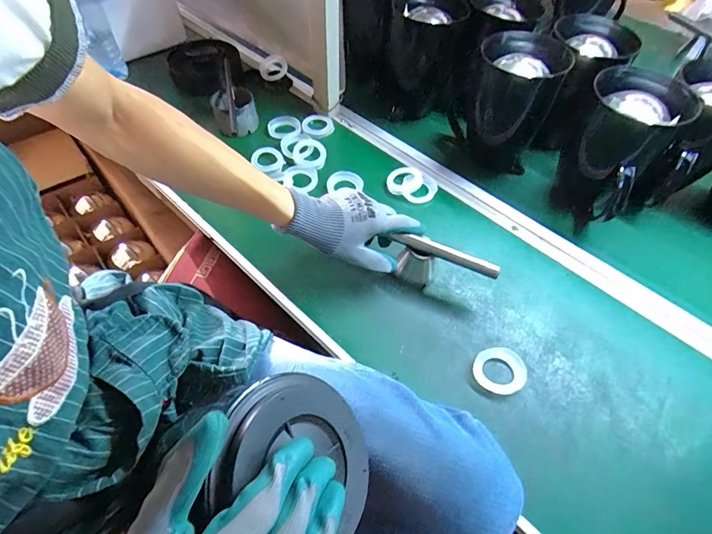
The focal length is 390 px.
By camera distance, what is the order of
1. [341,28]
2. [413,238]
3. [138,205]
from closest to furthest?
[413,238] → [341,28] → [138,205]

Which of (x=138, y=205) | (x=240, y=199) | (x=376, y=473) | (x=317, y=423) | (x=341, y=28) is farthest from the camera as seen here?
(x=138, y=205)

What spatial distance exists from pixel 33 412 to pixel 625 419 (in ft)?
1.853

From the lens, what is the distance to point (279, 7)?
696 mm

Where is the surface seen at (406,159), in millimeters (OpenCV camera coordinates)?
(90, -191, 700)

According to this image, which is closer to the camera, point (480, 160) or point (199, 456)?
point (199, 456)

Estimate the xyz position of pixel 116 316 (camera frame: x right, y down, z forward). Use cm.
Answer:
(-23.0, 4.8, 37.7)

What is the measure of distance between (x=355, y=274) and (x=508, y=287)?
0.218 metres

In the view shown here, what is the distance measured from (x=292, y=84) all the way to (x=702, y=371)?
2.737 feet

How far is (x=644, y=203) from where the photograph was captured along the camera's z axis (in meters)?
0.631

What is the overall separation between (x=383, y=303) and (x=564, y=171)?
39.9 centimetres

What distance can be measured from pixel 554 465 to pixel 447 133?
22.63 inches

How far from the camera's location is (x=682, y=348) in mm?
521

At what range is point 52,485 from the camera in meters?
0.288

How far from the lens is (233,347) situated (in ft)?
1.325

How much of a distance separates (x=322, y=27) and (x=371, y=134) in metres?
0.193

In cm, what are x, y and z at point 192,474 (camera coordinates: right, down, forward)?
(-9.0, 11.4, 21.7)

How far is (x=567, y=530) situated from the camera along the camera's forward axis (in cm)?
40.4

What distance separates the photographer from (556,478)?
424 millimetres

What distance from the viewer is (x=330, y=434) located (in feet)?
0.938

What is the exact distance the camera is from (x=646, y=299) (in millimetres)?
561

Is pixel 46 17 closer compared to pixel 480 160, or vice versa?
pixel 46 17

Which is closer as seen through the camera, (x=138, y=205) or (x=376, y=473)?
(x=376, y=473)
